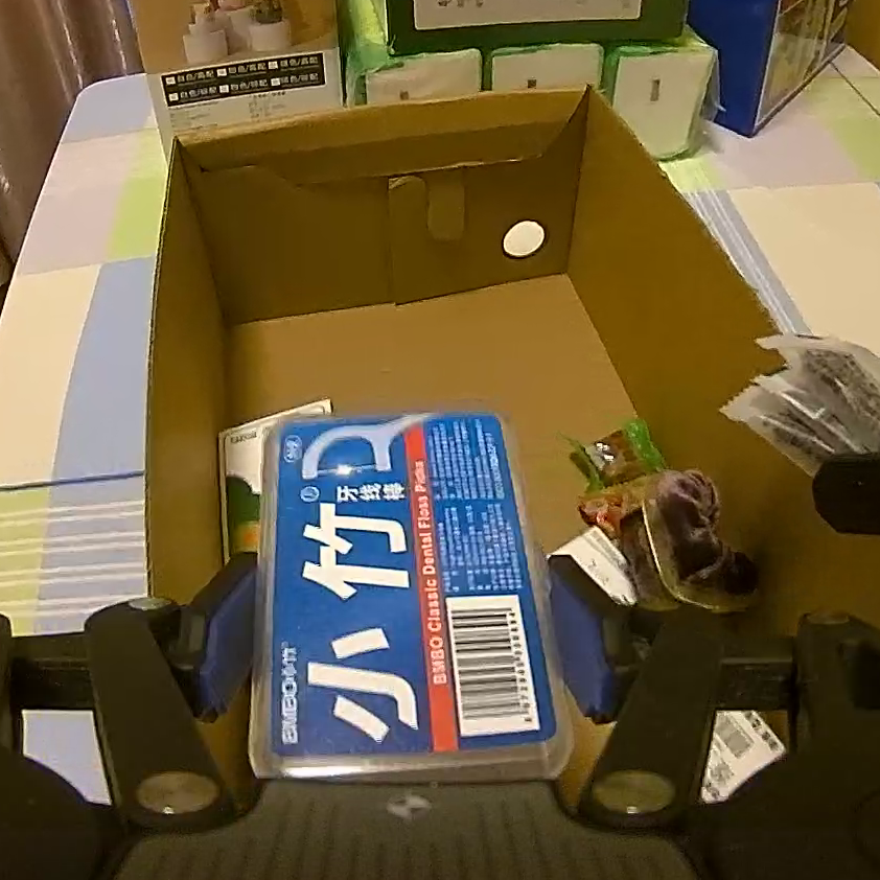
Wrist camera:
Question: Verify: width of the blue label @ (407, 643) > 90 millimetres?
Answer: No.

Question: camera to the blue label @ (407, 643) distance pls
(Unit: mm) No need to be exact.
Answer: 127 millimetres.

